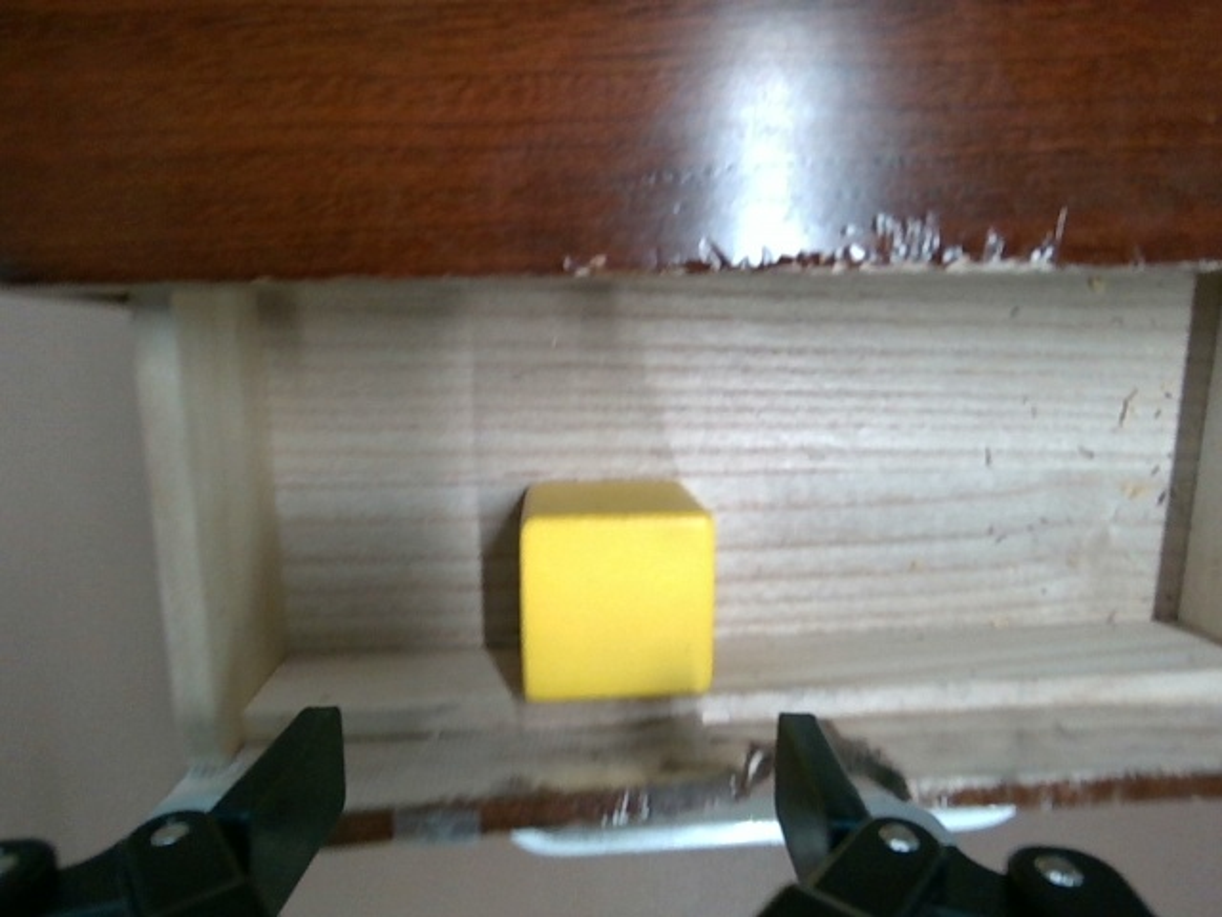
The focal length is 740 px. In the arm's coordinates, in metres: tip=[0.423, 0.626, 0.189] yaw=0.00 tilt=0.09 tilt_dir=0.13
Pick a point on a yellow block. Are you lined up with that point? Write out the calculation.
Yellow block: pixel (617, 553)
Where the gripper would land: (564, 687)
Offset right in the picture ≈ 0.014 m
Offset up in the picture ≈ 0.034 m
Picture right, in the arm's axes = (cos(yaw), sin(yaw)) = (cos(0.00), sin(0.00)) = (1.000, 0.000)
Picture up, in the arm's axes = (-sin(yaw), cos(yaw)) = (0.000, 1.000)
Move = offset right × picture right + offset up × picture up = 0.014 × (1.000, 0.000) + 0.034 × (0.000, 1.000) = (0.014, 0.034) m
Goal = tip + move = (0.423, 0.626) + (0.014, 0.034) = (0.437, 0.660) m
Length of the move = √(0.014² + 0.034²) = 0.037 m
Lined up (within 0.02 m)? 0.037 ≥ 0.02, so no
